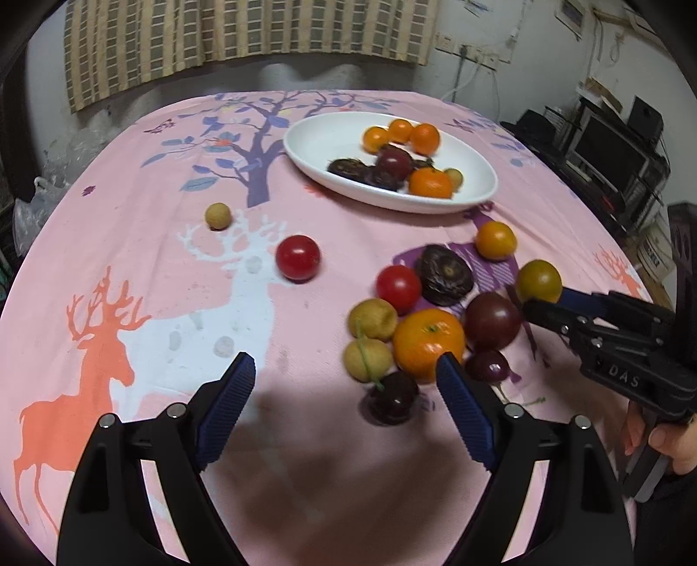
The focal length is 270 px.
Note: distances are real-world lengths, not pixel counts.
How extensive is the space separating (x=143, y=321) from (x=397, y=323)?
170mm

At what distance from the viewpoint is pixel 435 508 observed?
99 mm

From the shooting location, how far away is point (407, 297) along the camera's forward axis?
0.529ft

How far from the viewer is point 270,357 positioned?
0.489 ft

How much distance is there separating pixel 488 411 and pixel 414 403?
2.28 inches

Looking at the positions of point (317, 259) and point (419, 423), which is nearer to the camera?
point (419, 423)

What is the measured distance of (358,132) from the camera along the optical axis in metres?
0.343

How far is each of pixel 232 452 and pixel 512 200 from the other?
0.394 meters

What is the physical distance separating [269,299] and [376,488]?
0.132 meters

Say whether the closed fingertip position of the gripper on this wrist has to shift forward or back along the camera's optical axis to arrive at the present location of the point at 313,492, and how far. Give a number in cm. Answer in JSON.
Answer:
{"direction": "back", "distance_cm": 2.7}

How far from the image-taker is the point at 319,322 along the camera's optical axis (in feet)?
0.546

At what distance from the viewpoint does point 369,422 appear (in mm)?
131

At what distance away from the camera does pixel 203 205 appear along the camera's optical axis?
8.94 inches

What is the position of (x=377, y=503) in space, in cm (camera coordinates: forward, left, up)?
(10.1, -1.7, -10.9)

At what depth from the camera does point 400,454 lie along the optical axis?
4.71 inches

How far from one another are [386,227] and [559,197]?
35.7 centimetres

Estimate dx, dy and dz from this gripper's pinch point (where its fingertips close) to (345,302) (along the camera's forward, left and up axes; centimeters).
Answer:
(4.6, -0.1, 2.4)

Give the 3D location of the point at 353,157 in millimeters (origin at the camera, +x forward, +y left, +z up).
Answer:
(300, -11, 157)

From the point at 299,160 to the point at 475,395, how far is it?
0.226 meters

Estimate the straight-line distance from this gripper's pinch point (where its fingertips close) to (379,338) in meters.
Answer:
0.027

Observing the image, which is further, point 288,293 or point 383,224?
point 383,224

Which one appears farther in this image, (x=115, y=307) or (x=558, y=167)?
(x=558, y=167)

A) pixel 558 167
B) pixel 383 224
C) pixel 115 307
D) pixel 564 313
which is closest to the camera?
pixel 564 313

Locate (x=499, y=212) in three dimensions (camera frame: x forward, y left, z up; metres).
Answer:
(0.269, -0.181, 0.087)

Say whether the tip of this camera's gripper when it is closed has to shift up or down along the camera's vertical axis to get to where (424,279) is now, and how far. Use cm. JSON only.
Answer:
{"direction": "up", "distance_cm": 4.0}

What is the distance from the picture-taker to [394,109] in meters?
0.465

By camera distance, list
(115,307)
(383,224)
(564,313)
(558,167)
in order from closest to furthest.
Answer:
(564,313) < (115,307) < (383,224) < (558,167)
